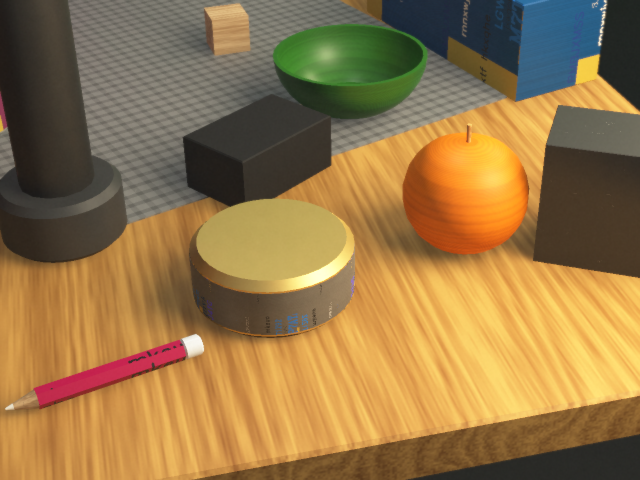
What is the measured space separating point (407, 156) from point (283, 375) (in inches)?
8.94

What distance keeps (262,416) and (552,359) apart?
14.3 centimetres

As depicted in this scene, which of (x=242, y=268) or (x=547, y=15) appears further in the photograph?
(x=547, y=15)

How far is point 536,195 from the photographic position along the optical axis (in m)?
0.644

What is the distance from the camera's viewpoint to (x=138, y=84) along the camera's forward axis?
0.786m

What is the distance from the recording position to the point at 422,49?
0.733 metres

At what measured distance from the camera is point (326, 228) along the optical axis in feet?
1.811

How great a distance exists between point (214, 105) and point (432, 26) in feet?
0.610

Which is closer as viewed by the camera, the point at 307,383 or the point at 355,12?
the point at 307,383

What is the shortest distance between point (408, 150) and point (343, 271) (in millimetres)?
186

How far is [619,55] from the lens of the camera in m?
2.523

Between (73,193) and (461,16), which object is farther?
(461,16)

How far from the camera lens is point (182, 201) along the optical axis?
644 mm

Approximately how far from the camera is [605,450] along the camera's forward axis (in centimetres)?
143.1

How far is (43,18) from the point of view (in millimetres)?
529

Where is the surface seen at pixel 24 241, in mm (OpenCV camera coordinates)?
(-161, 1, 582)

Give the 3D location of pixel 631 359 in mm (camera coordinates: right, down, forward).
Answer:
(150, 58, 514)
